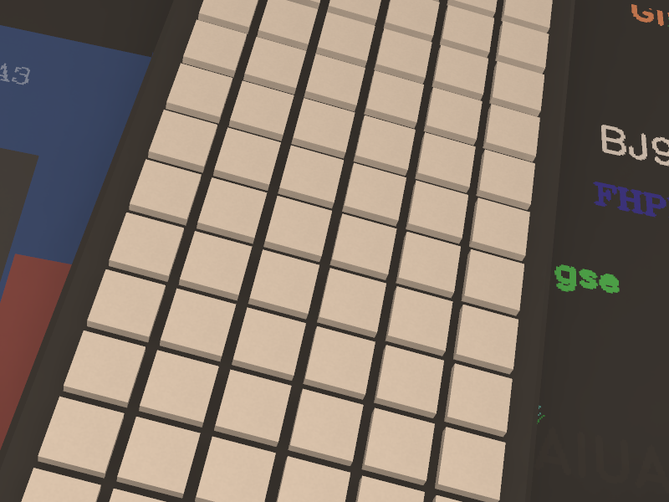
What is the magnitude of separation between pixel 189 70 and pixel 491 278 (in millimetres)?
108

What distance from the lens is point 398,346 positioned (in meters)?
0.310

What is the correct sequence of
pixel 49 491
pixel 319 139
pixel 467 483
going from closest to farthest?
pixel 49 491, pixel 467 483, pixel 319 139

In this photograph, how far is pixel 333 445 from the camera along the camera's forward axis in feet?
0.942

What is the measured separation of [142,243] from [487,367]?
98 mm

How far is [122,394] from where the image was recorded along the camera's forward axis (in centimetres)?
28.3

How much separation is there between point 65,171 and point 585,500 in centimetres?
17.3

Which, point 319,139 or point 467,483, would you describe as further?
point 319,139

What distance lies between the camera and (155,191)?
0.318 m

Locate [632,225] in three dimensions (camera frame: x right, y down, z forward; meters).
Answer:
(0.095, -0.008, 0.369)

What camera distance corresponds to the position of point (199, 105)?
0.338m

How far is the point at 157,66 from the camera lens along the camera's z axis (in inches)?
13.64

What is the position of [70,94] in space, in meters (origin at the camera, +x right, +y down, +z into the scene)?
(-0.080, -0.047, 0.352)

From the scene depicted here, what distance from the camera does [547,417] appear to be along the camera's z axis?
0.324 meters

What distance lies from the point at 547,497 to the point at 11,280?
0.156 m

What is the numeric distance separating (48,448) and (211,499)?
4.0 centimetres

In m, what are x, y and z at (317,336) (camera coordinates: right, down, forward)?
(-0.004, 0.022, 0.303)

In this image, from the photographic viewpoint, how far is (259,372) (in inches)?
11.71

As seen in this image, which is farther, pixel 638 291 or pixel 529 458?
pixel 638 291

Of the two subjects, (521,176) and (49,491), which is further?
(521,176)

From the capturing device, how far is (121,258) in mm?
304

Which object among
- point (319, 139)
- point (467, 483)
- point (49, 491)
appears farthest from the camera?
point (319, 139)
